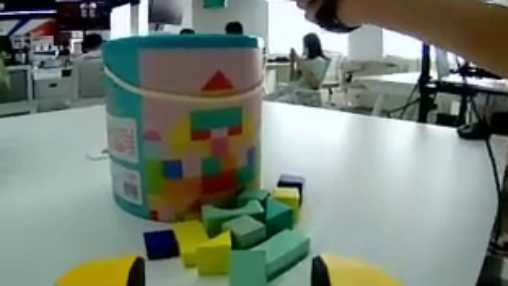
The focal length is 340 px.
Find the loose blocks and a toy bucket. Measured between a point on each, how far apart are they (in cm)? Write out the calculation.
Loose blocks: at (236, 233), depth: about 28.8 cm
Toy bucket: at (179, 121), depth: about 34.3 cm
Difference across the image: about 11.1 cm
Depth difference = 34.3 - 28.8 = 5.5 cm
Distance = sqrt(difference across the image^2 + depth difference^2) = sqrt(11.1^2 + 5.5^2) = 12.4 cm
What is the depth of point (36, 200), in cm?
40.1
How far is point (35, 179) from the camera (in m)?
0.474
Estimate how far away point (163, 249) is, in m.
0.293
